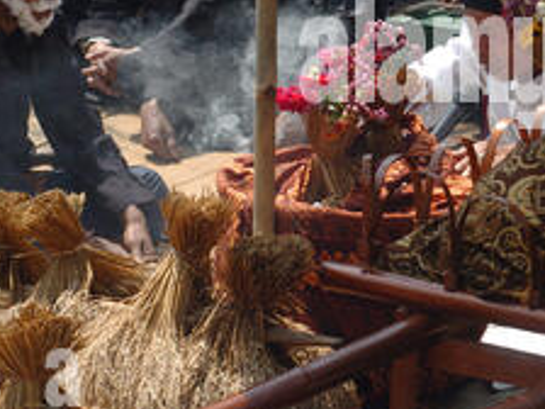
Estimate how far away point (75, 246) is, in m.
3.26
